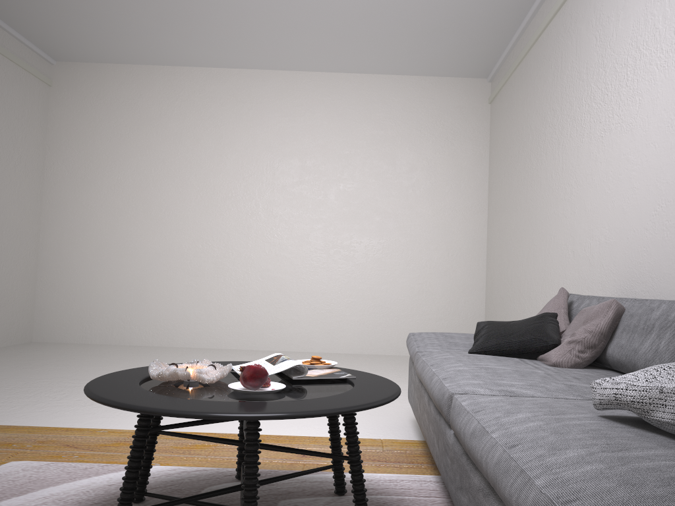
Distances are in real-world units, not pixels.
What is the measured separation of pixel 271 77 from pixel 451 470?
19.0 ft

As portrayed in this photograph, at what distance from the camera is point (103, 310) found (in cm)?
657

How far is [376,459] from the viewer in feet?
8.34

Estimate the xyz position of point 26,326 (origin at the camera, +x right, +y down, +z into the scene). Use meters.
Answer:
(-3.67, 0.80, 6.41)

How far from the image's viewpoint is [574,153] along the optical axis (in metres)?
4.02

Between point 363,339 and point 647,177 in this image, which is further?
point 363,339

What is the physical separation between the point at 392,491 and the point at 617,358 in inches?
40.9

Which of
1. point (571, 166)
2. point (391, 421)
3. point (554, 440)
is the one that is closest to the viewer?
point (554, 440)

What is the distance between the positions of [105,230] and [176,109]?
1.61 metres

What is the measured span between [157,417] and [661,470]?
4.95 ft

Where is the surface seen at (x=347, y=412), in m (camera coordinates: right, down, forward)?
(-0.03, 0.40, 1.48)

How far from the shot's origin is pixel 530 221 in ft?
16.4

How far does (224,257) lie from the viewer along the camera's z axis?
21.7ft

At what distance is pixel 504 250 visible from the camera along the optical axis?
5.83 meters

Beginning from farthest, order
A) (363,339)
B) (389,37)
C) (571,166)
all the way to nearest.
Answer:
(363,339) > (389,37) > (571,166)

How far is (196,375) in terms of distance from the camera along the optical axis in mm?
1736

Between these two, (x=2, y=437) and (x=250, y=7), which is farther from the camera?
(x=250, y=7)

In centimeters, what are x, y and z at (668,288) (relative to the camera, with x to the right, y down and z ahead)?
(145, 17, 275)

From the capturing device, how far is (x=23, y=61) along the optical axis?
612cm

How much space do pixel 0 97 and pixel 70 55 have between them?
104cm

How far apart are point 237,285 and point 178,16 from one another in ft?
9.30

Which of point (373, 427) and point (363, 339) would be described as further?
point (363, 339)

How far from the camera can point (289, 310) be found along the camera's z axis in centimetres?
659
